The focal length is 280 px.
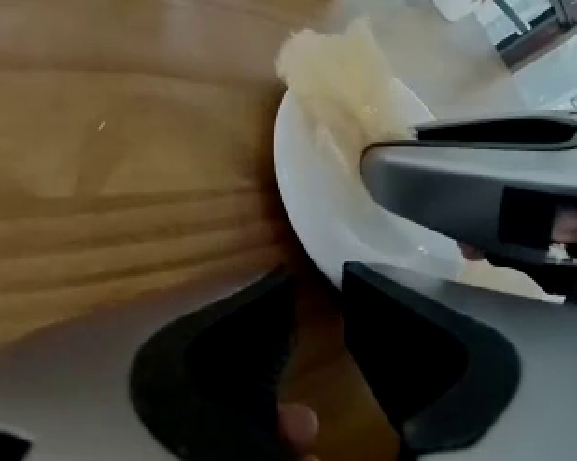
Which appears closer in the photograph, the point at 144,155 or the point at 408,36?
the point at 144,155

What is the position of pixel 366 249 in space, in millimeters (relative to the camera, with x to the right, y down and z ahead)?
(41, 11, 148)

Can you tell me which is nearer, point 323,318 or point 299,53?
point 299,53

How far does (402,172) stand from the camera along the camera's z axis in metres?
0.096

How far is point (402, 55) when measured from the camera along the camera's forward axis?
211 millimetres

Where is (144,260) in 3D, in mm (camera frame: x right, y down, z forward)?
(-50, 12, 98)

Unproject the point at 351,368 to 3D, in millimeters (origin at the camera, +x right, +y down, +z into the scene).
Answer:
(28, 65, 132)

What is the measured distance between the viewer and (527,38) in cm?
80.1

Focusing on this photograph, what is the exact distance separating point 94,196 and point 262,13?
0.139m

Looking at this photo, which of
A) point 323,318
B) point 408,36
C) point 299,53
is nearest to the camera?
point 299,53

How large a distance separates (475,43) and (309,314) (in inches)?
21.04

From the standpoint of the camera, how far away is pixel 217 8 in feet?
0.403

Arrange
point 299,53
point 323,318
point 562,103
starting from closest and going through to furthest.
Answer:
point 299,53
point 323,318
point 562,103

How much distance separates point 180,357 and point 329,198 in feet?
0.306

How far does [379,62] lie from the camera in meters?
0.110

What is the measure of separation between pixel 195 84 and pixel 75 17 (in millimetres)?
66

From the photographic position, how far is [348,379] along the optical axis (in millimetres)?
130

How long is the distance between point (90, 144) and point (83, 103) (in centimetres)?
1.8

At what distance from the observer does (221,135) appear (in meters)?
0.117

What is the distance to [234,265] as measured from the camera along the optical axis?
0.371 ft

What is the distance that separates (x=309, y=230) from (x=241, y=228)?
0.028 metres

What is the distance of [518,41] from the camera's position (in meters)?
0.829

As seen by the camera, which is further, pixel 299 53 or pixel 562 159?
pixel 299 53
